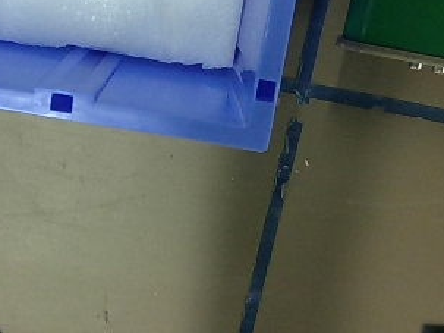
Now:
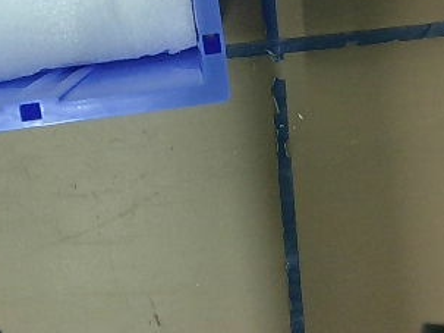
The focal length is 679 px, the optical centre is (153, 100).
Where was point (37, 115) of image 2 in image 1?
[67, 108]
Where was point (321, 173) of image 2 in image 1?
[308, 223]
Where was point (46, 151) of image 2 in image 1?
[45, 123]
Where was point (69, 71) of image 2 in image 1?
[97, 56]
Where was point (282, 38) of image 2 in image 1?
[312, 83]
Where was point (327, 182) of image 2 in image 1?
[311, 233]
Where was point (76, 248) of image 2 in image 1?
[47, 226]
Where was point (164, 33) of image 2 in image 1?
[204, 46]
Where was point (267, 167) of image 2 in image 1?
[258, 202]
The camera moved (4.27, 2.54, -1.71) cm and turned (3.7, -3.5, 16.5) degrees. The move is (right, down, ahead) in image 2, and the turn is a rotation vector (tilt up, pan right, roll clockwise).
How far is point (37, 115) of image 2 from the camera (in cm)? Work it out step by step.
Match in image 1: (67, 108)
Lens distortion: small
With the camera's turn undone = (67, 108) rotated by (-3.7, 3.5, -16.5) degrees = (120, 169)
Disparity in x = 120 - 37 = 83 px
Pixels from centre = 120 - 153 = -33 px
Depth = (focal length · move right - pixels from centre · move ahead) / disparity = (679 · 4.27 - (-33) · (-1.71)) / 83 = (2899.33 - 56.43) / 83 = 2842.9 / 83 = 34.3 cm
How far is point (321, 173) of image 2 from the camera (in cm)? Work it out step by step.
Match in image 1: (308, 223)
Lens distortion: small
With the camera's turn undone = (308, 223) rotated by (-3.7, 3.5, -16.5) degrees = (390, 214)
Disparity in x = 390 - 321 = 69 px
Pixels from centre = 390 - 153 = 237 px
Depth = (focal length · move right - pixels from centre · move ahead) / disparity = (679 · 4.27 - 237 · (-1.71)) / 69 = (2899.33 - (-405.27)) / 69 = 3304.6 / 69 = 47.9 cm
